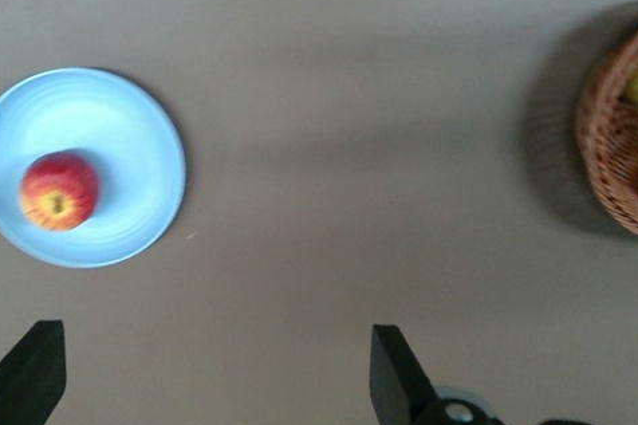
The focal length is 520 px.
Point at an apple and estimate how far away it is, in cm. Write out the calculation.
Pixel: (59, 192)
Opposite edges: (20, 192), (98, 192)
Apparent size = 98 − 20 = 78 px
Physical size ≈ 6.7 cm
Distance = focal length × physical size / apparent size = 520 × 6.7 / 78 = 44.7 cm
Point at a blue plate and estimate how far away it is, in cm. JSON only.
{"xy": [121, 138], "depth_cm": 50.9}
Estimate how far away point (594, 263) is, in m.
0.579
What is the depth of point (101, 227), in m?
0.529
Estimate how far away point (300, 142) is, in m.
0.528
